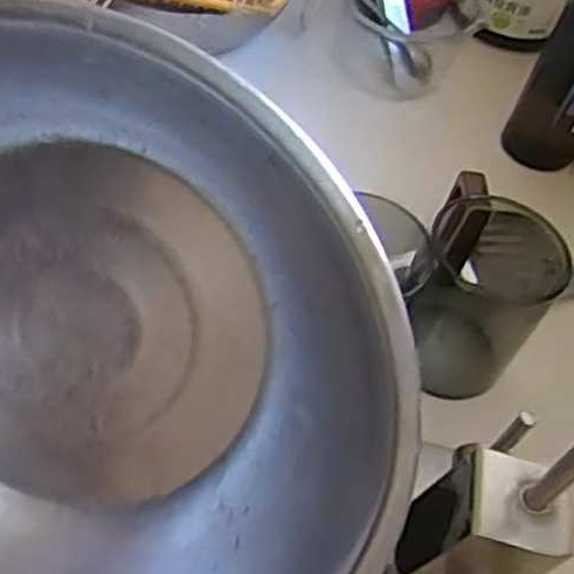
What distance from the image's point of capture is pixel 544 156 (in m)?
0.679

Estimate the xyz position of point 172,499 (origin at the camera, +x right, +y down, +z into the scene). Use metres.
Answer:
(-0.050, 0.091, 0.356)

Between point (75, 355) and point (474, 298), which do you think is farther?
point (474, 298)

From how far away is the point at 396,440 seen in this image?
26.2 cm

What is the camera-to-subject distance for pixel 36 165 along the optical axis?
0.320m

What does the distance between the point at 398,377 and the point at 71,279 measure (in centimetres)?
15.1

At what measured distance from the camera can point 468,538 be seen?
14.69 inches

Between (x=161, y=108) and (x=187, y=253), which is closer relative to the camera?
(x=161, y=108)

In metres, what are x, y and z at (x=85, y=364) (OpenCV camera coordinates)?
(-0.087, 0.033, 0.349)

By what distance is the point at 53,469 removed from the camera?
36.0 cm

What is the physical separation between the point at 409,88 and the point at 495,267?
188mm

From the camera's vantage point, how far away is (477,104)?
0.691m

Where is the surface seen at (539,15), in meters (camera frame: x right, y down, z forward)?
(0.212, -0.231, 0.711)

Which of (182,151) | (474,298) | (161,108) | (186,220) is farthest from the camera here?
(474,298)

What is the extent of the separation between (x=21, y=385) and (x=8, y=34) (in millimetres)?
167

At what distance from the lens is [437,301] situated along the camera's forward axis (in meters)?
0.563

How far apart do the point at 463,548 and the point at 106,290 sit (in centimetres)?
19.3

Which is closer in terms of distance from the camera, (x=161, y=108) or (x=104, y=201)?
(x=161, y=108)

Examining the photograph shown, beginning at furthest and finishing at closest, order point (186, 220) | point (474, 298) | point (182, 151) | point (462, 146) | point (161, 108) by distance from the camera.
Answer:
point (462, 146)
point (474, 298)
point (186, 220)
point (182, 151)
point (161, 108)

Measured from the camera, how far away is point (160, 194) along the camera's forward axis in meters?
0.325

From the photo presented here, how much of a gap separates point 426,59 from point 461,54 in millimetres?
28

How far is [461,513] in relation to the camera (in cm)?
38.5

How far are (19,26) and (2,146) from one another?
0.298 feet
